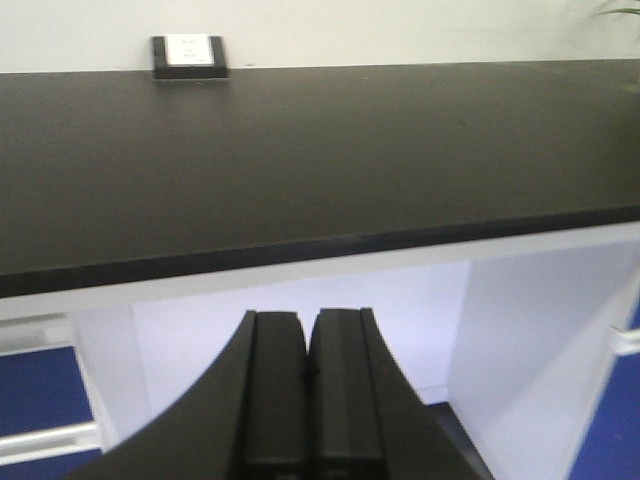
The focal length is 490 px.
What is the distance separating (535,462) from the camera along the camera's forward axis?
2.974 feet

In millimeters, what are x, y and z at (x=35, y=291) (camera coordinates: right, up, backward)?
(-228, -60, -418)

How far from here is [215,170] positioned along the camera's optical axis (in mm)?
597

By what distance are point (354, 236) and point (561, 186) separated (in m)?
0.287

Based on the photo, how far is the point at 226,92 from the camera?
0.907 m

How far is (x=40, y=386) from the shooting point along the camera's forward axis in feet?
1.646

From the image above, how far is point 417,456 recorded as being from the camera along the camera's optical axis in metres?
0.074

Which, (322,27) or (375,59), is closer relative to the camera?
(322,27)

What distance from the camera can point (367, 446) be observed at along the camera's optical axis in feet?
0.252

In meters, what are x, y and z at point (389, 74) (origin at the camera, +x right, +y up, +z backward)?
(0.178, 0.320, -1.093)

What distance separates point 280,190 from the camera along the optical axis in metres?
0.554

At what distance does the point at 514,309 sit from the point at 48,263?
2.564 feet

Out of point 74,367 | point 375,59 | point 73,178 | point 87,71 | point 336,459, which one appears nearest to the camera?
point 336,459

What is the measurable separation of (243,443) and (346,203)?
45.4 cm

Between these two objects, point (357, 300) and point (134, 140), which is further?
point (357, 300)

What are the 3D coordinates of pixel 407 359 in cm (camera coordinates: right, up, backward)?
(22.8, -32.2, -114.6)

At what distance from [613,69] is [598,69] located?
43 millimetres

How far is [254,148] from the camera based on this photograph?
667mm

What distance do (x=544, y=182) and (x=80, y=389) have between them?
1.874ft

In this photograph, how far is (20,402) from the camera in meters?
0.505

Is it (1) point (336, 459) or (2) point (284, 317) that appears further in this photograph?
(2) point (284, 317)

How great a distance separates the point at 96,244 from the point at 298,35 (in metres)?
0.799

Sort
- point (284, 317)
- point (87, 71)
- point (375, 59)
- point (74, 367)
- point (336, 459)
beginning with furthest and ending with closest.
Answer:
point (375, 59) → point (87, 71) → point (74, 367) → point (284, 317) → point (336, 459)
